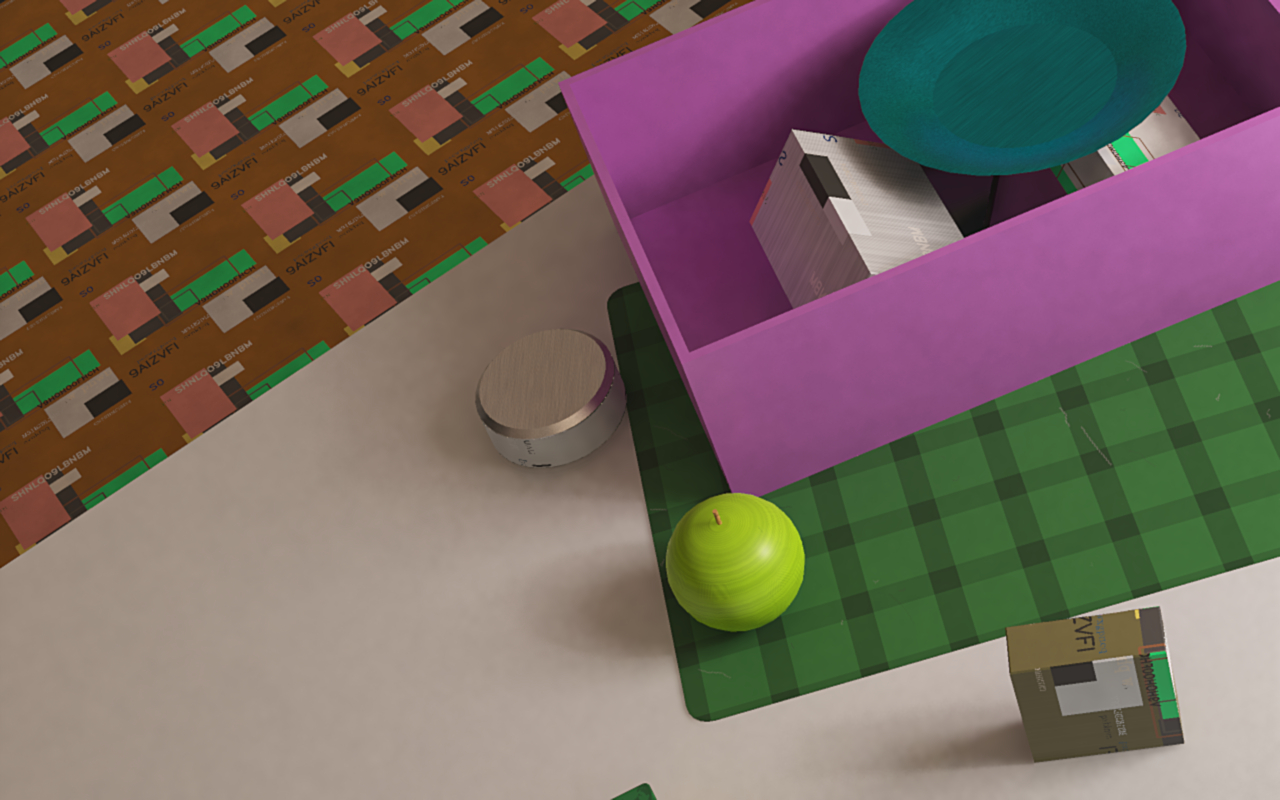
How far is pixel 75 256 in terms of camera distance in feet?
8.991

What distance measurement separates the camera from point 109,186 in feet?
9.220

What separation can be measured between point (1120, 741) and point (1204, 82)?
47.4cm

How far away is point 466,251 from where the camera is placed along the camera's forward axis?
256.0cm

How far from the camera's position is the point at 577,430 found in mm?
1364

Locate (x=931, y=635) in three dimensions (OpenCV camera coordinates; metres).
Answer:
(0.151, 0.122, 1.235)

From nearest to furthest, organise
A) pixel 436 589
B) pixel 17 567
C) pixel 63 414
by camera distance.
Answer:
pixel 436 589
pixel 17 567
pixel 63 414

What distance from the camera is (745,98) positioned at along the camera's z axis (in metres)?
1.466

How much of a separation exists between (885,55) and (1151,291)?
216mm

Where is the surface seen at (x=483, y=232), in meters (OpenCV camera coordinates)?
(-0.169, -0.181, 2.573)

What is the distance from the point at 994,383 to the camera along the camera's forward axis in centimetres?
132.1

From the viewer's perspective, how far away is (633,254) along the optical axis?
1.310 meters

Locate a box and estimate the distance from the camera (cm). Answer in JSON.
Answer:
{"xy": [1095, 684], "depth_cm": 111.8}

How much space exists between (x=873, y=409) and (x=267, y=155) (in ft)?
5.214

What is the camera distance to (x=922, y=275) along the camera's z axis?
1249 millimetres

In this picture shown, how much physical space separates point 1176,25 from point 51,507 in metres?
1.494

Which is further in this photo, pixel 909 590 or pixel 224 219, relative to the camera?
pixel 224 219

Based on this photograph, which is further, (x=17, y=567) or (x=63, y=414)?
(x=63, y=414)
